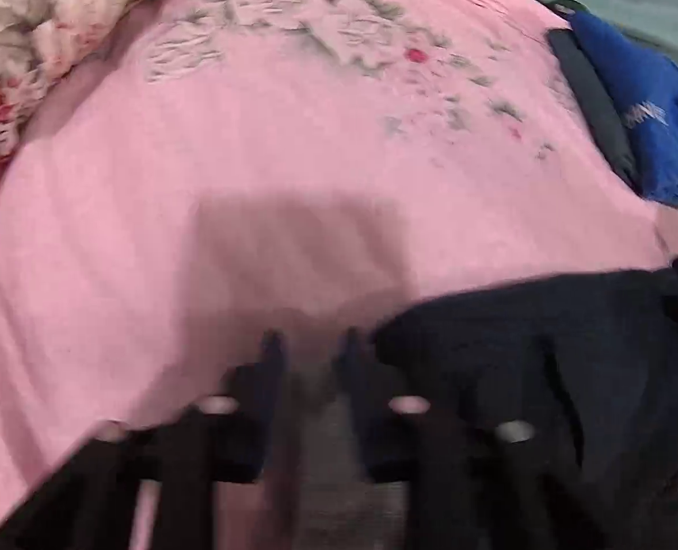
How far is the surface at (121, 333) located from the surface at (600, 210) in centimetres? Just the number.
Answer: 28.5
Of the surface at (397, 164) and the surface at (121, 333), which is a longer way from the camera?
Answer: surface at (397, 164)
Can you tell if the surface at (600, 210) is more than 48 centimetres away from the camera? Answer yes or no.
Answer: no
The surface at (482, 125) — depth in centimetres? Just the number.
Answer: 19.8
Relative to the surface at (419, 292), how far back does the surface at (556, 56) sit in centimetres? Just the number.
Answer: 11.7
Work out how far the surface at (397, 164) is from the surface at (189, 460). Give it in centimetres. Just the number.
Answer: 15.5
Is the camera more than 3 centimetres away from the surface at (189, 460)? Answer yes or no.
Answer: yes
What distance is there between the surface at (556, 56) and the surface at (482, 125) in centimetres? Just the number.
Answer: 19.9
